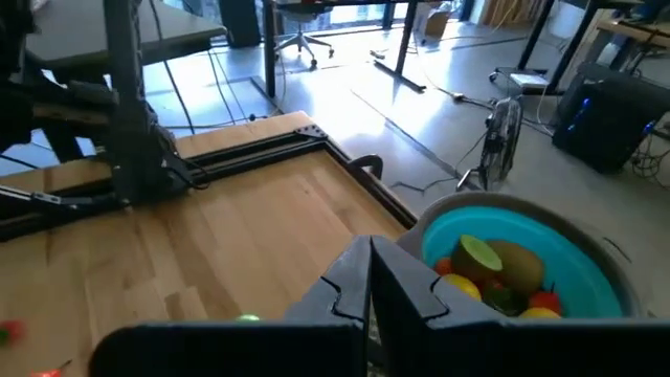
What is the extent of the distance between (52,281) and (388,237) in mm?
520

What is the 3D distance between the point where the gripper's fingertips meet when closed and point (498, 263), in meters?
0.279

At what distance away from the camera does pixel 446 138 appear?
2.616 meters

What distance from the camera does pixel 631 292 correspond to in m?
0.296

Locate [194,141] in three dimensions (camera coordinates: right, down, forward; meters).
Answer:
(-0.339, -0.106, 0.773)

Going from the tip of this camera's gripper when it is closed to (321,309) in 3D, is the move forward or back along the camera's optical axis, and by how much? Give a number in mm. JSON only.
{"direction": "back", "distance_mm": 49}

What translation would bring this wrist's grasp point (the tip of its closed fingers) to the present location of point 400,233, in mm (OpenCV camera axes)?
(96, 64, 513)

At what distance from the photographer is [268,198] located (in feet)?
2.163

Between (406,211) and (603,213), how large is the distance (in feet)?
6.752

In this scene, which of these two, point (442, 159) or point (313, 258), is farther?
point (442, 159)

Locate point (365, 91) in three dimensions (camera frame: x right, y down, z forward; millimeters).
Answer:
(218, -888, 3122)

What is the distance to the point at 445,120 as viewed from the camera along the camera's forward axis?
284.2 cm

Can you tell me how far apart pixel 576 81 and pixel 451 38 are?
2458 millimetres

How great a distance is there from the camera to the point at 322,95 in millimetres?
2976

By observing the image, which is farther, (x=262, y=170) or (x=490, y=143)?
(x=490, y=143)

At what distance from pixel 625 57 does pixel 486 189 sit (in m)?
1.981

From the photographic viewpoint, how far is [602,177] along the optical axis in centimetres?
236.8

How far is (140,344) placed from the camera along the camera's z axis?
0.109 ft

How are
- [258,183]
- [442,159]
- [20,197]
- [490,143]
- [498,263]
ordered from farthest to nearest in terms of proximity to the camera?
[442,159] → [490,143] → [258,183] → [20,197] → [498,263]

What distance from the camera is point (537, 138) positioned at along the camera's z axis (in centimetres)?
272.4

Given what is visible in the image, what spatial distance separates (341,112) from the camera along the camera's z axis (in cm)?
277.6

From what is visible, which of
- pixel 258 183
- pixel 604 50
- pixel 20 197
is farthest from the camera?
pixel 604 50

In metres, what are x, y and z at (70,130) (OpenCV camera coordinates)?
(-0.246, -0.052, 0.303)

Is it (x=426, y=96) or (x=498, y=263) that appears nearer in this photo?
(x=498, y=263)

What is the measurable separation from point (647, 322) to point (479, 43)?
533.0 centimetres

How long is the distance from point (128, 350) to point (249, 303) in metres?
0.492

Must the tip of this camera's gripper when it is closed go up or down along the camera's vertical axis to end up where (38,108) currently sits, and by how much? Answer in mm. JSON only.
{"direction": "up", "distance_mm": 83}
